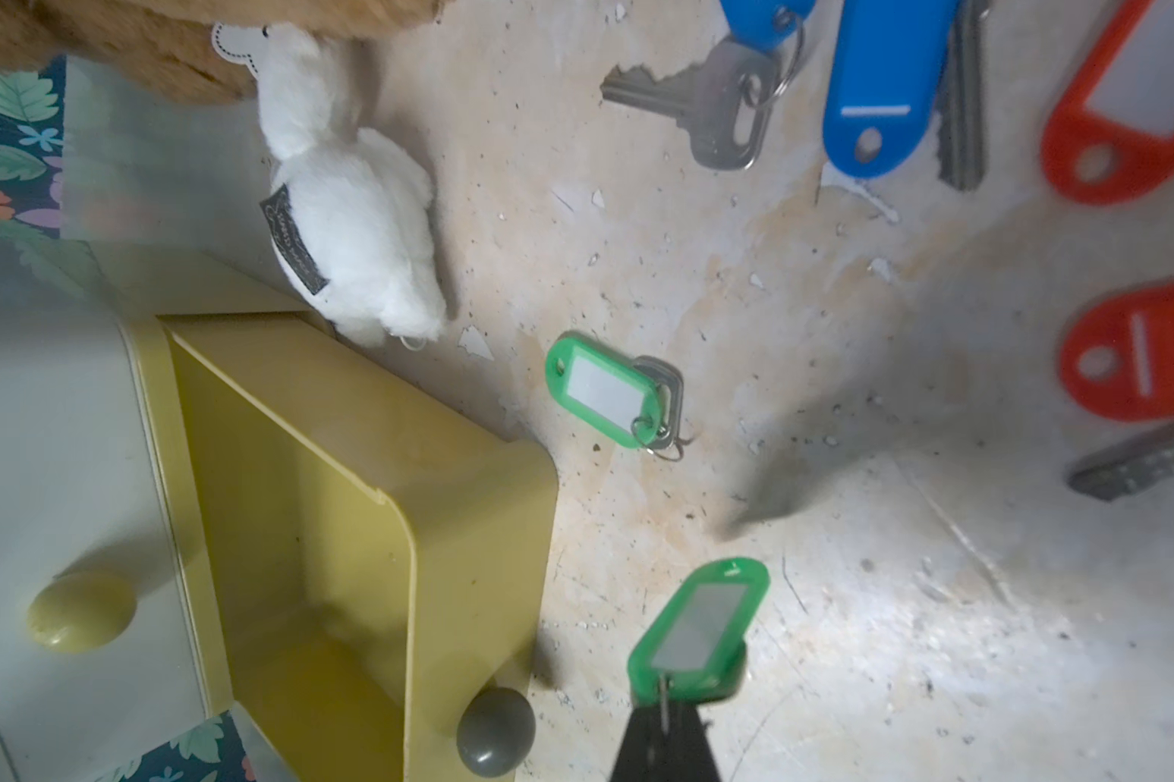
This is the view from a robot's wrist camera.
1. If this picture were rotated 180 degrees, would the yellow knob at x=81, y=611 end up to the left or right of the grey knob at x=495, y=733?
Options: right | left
right
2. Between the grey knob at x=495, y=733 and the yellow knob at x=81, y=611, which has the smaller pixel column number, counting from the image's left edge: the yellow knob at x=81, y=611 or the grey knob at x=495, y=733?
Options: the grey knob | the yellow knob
the yellow knob
